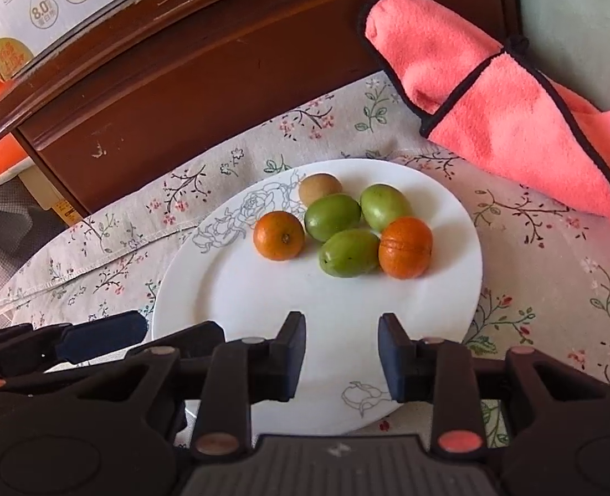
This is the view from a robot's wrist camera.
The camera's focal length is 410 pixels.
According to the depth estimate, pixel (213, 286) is 271mm from the camera.
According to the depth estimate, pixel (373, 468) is 53mm from the camera.
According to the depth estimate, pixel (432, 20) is 243mm from the camera.
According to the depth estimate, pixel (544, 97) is 220mm from the camera.
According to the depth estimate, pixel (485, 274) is 212mm from the camera.
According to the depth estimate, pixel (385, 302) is 218mm from the camera.
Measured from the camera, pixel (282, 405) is 193mm away.
